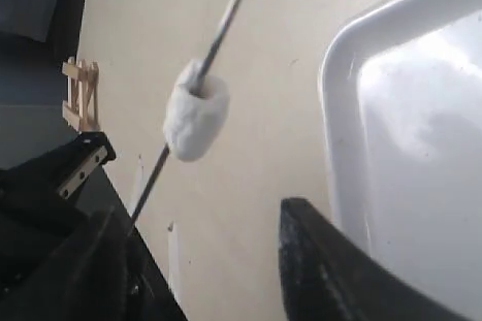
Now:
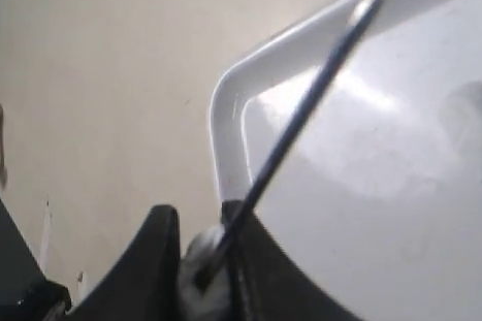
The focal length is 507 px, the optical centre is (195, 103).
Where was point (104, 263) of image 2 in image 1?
[196, 218]
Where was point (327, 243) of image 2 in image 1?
[450, 209]
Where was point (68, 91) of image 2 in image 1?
[166, 51]
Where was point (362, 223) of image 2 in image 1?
out of view
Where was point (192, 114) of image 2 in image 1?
[300, 74]
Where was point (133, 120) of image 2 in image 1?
[234, 80]
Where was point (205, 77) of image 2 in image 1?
[318, 36]
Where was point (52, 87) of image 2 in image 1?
[149, 47]
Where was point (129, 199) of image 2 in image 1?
[225, 158]
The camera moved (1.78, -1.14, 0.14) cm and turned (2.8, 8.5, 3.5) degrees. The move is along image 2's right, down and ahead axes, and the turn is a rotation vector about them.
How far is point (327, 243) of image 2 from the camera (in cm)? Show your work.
Match in image 1: (450, 209)
Lens distortion: small
Corrected for the turn = (450, 209) rotated by (-2.8, -8.5, -3.5) degrees = (370, 215)
Shift in x = 370 - 327 = 43 px
Pixels from centre = 370 - 195 = 175 px
Depth = (focal length * move right - pixels from centre * move ahead) / shift = (507 * 1.78 - 175 * 0.14) / 43 = (902.46 - 24.5) / 43 = 877.96 / 43 = 20.4 cm
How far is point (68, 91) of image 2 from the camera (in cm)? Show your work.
Match in image 1: (166, 51)
Lens distortion: small
Corrected for the turn = (166, 51) rotated by (-2.8, -8.5, -3.5) degrees = (87, 79)
Shift in x = 87 - 68 = 19 px
Pixels from centre = 87 - 195 = -108 px
Depth = (focal length * move right - pixels from centre * move ahead) / shift = (507 * 1.78 - (-108) * 0.14) / 19 = (902.46 - (-15.12)) / 19 = 917.58 / 19 = 48.3 cm
